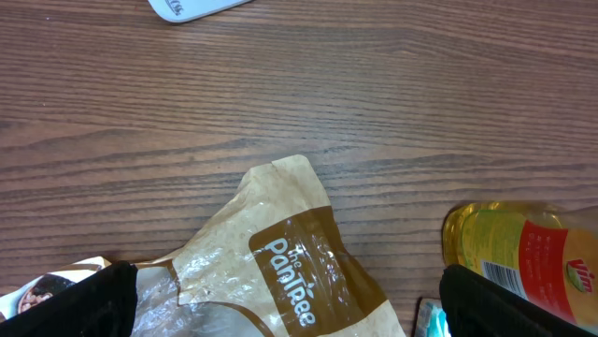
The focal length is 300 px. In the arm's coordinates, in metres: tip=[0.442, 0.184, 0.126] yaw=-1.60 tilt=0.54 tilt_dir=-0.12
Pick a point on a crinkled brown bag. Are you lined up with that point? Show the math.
Crinkled brown bag: pixel (299, 253)
Where the gripper would land: (288, 241)
Offset right in the picture: about 0.006 m
Offset up in the picture: about -0.007 m
Picture right, in the arm's axes = (cos(yaw), sin(yaw)) = (cos(-1.60), sin(-1.60)) = (-0.029, -1.000)
Picture up, in the arm's axes = (-sin(yaw), cos(yaw)) = (1.000, -0.029)
Move = offset right * picture right + offset up * picture up = 0.006 * (-0.029, -1.000) + (-0.007) * (1.000, -0.029) = (-0.007, -0.006) m
New position = tip + move = (0.442, 0.184) + (-0.007, -0.006) = (0.435, 0.178) m
Length of the move = sqrt((-0.007)^2 + (-0.006)^2) = 0.009 m
Lined up (within 0.02 m)? 0.009 < 0.02, so yes
